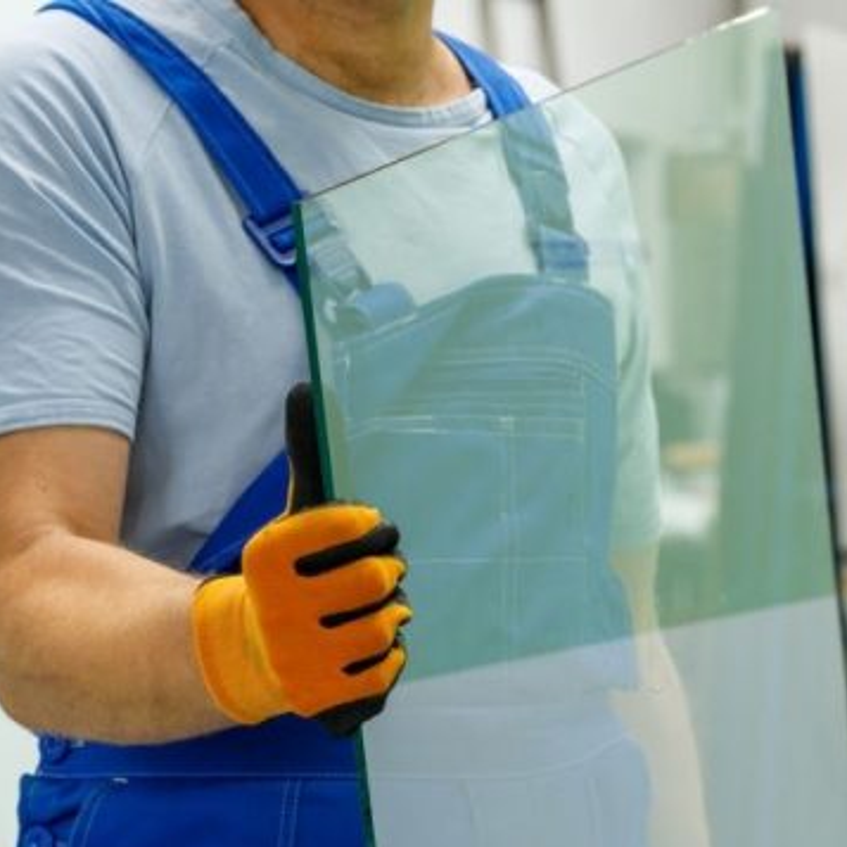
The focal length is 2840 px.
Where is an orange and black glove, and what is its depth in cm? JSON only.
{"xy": [307, 606], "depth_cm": 156.2}
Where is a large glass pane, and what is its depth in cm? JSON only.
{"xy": [596, 653], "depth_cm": 181.7}
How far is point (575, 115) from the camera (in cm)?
180.2
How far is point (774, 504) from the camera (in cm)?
212.4
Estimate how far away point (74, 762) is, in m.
1.875
